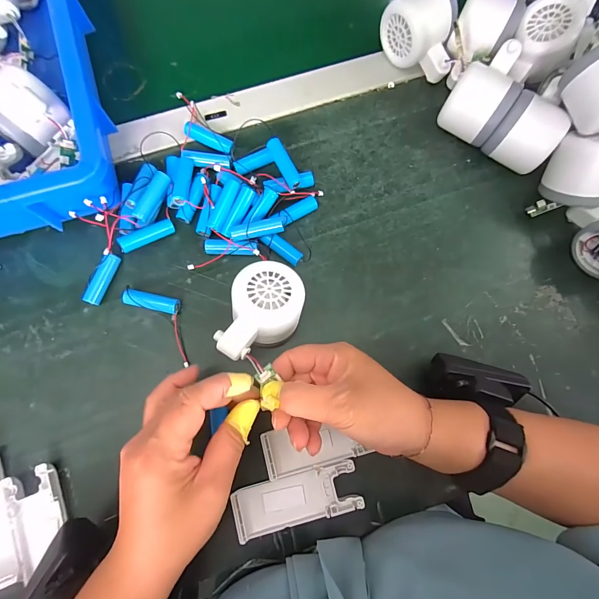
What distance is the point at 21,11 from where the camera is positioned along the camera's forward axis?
0.356 meters

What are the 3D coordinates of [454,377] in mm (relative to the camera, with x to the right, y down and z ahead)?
(125, 63, 259)

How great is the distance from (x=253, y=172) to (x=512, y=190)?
0.269m

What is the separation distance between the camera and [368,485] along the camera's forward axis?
28.3 cm

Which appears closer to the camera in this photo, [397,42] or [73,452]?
[73,452]

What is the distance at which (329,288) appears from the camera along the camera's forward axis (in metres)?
0.324

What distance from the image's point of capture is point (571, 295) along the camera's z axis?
0.319m

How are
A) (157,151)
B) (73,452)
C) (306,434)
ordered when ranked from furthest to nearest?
(157,151)
(73,452)
(306,434)

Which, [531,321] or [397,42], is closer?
[531,321]

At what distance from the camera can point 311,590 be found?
8.64 inches

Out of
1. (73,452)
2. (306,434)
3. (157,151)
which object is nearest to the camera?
(306,434)

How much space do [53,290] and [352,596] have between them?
13.97 inches

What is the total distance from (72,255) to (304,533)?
0.337 metres

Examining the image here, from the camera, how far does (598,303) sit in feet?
1.040

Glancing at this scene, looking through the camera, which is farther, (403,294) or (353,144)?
(353,144)

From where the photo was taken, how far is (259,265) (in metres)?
0.274

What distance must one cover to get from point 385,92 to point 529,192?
18.6 centimetres

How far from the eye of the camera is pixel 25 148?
1.002 feet

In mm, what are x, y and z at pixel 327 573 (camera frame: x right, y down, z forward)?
(19, 189, 219)

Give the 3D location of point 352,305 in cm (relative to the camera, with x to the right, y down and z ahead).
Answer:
(5.2, 0.6, 31.9)

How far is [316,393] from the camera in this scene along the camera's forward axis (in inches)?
8.46

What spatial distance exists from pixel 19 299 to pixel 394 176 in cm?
38.5

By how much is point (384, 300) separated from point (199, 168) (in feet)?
0.745
